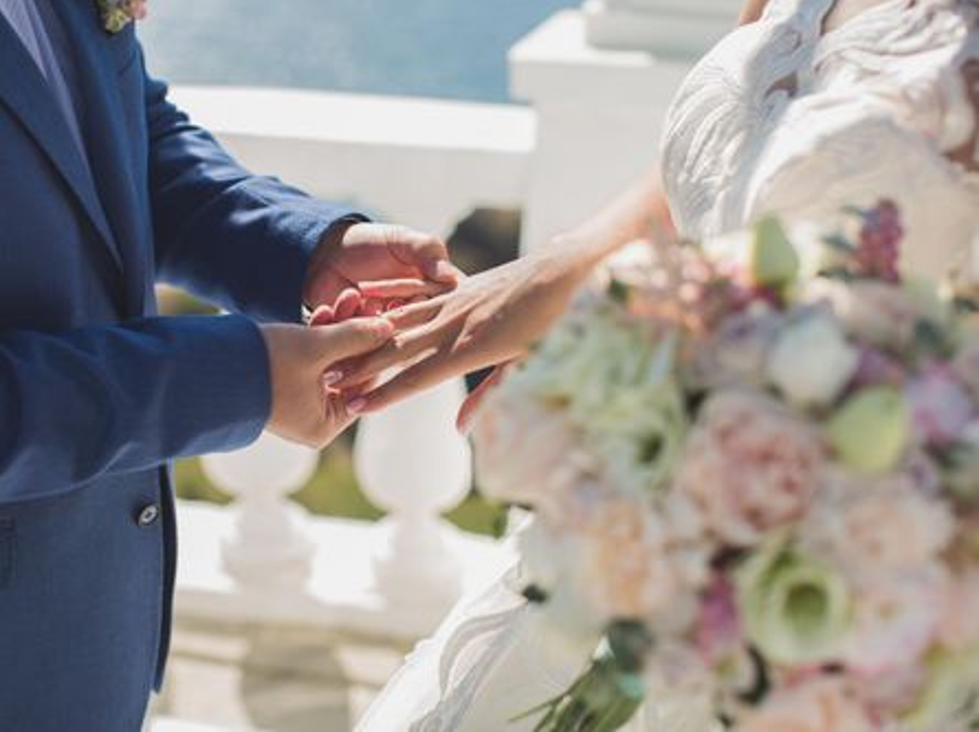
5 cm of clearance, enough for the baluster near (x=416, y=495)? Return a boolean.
false
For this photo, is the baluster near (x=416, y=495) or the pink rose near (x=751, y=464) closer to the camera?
The pink rose, by the look of it.
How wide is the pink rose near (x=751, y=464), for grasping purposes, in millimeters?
80 mm or so.
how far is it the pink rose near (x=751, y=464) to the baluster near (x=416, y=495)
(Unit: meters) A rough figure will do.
I get 1.58 m.
